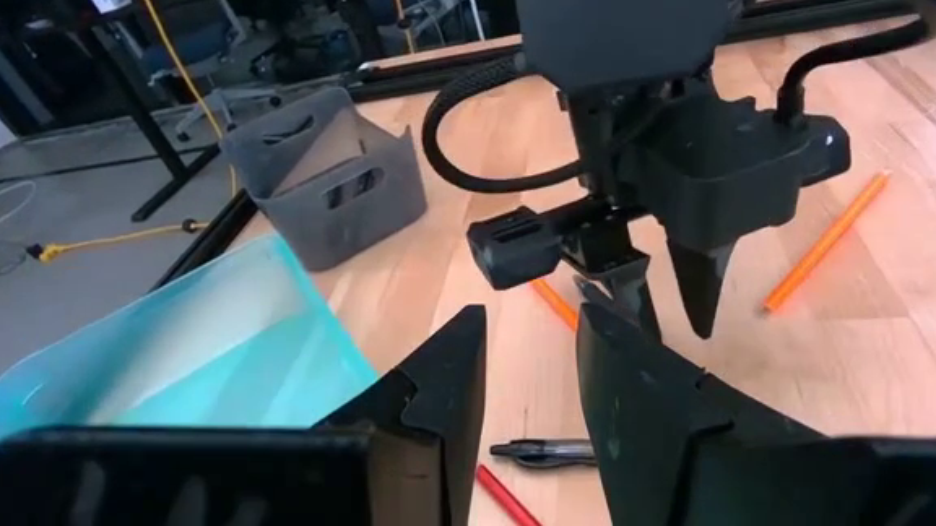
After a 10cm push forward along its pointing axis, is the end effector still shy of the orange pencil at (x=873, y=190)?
Yes.

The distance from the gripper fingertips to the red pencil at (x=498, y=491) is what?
~18.4cm.

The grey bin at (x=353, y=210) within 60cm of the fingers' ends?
Yes.

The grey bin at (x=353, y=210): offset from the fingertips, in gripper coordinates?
12.1cm left; 7.0cm down; 32.0cm forward.

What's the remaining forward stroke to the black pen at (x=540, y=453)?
~11.8cm.

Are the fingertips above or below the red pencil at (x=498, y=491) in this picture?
Above.

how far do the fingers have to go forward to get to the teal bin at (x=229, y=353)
~24.4cm.

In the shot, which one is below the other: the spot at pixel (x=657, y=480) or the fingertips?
The spot at pixel (x=657, y=480).

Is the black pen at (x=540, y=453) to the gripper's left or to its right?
Right.

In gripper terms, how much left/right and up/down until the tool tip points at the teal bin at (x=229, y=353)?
20.4cm left; 16.0cm down.

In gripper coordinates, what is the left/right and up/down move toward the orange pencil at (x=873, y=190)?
25.9cm right; 3.7cm down.

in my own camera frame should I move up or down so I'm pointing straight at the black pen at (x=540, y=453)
Down.

